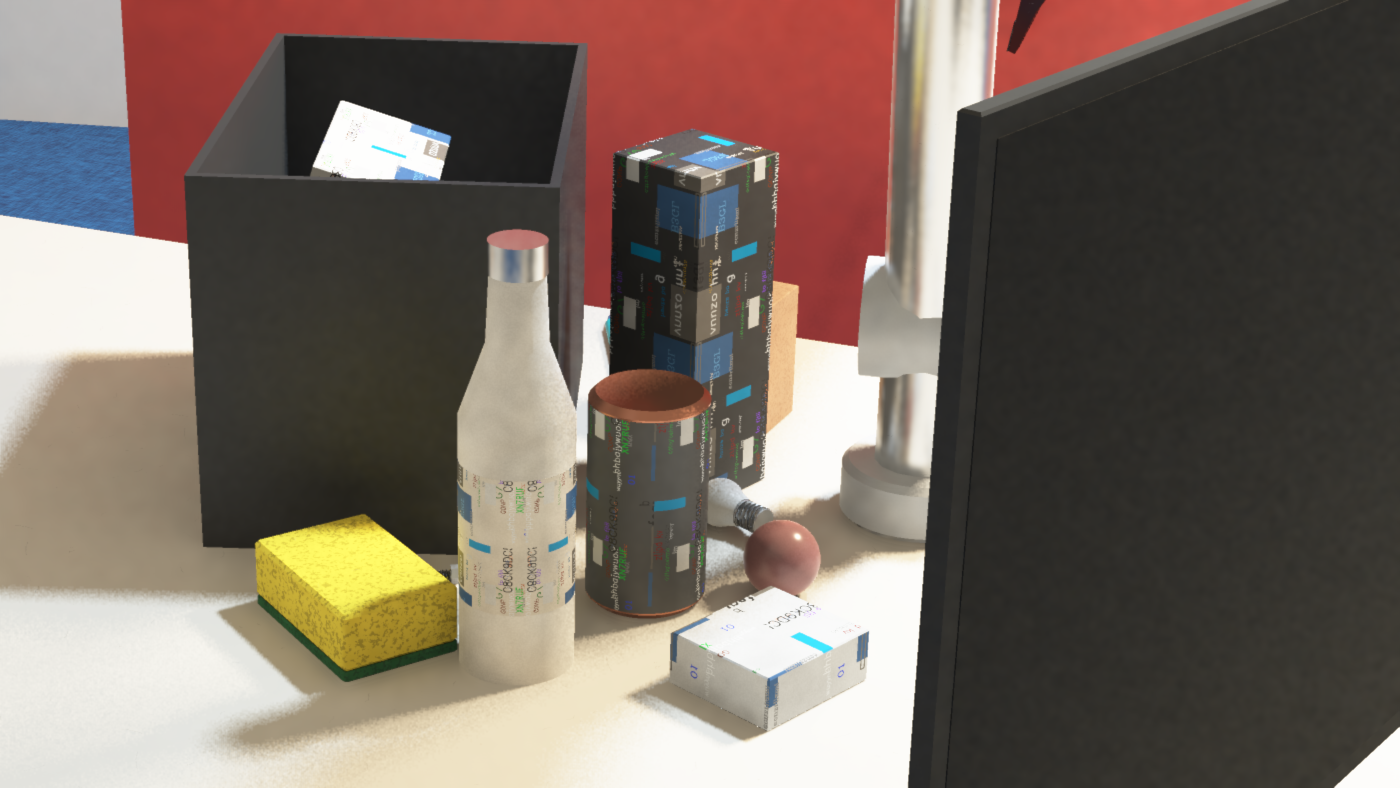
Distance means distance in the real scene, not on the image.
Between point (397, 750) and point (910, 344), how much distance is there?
38.5 centimetres

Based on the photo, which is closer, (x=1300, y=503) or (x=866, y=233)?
(x=1300, y=503)

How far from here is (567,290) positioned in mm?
1444

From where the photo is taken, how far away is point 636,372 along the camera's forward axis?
1.35m

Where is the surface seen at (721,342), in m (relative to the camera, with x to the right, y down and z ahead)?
(0.012, -0.030, 1.446)

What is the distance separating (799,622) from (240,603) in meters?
0.31

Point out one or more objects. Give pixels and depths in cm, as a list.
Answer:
- bulb (734,507): 143.5 cm
- box (699,280): 141.3 cm

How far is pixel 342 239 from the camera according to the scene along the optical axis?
4.393ft

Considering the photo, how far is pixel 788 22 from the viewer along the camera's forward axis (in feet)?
6.46

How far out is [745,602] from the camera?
130.4 centimetres

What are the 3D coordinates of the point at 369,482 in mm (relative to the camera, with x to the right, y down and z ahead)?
(-185, 50, 1394)

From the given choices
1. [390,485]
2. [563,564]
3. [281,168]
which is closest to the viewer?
[563,564]

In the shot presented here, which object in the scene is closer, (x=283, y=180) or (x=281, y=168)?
(x=283, y=180)

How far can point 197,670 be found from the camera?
4.201 ft

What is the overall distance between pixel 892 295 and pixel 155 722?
0.47m

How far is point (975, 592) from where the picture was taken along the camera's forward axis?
752 mm

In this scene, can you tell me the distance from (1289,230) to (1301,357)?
0.198 feet

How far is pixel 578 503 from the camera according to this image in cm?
147.9
